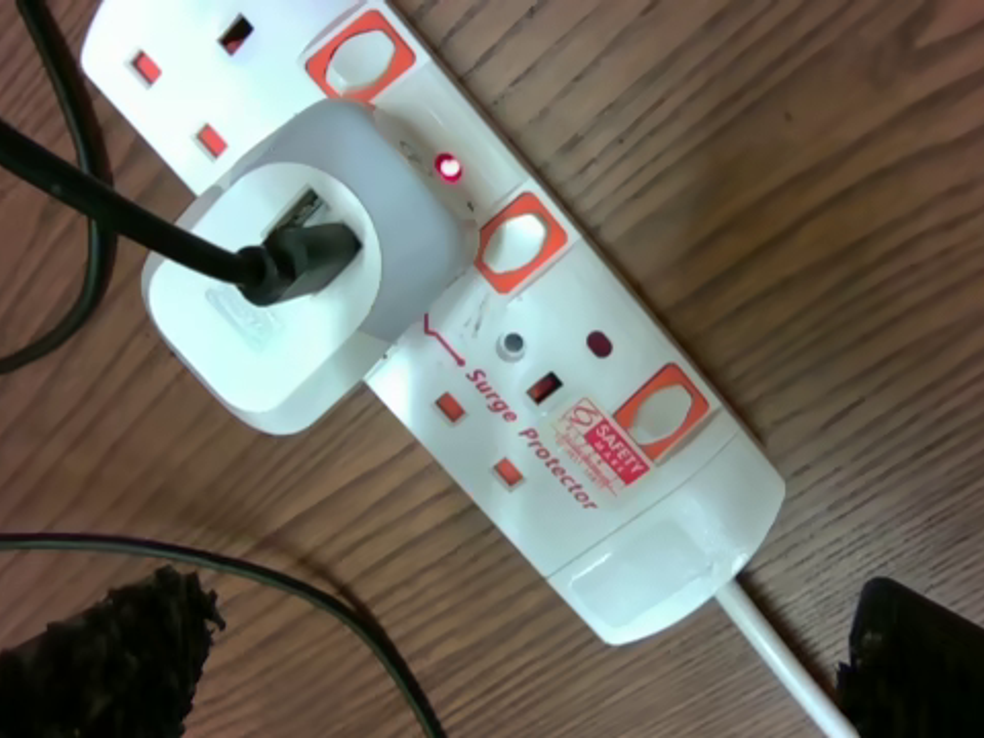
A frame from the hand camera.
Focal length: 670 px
Should the jaws be shifted right to match up with the white adapter seen at (271, 357)?
[a] No
[b] Yes
a
How much space is there between your fingertips and the socket seen at (560, 390)?
[a] 3 inches
[b] 2 inches
a
